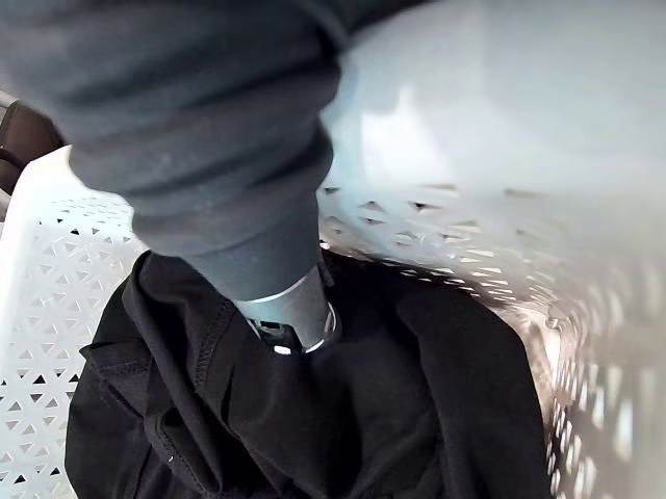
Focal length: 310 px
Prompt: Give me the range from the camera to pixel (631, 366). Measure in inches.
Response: That's 3.2 in.

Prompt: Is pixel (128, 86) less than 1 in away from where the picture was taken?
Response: No.

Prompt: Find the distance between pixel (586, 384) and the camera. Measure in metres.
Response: Approximately 0.101 m.

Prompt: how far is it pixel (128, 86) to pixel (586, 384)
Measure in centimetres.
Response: Close to 14.0 cm.

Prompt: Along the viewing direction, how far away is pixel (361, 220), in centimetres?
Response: It's roughly 8.7 cm from the lens.

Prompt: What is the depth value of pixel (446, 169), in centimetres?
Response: About 5.2 cm.

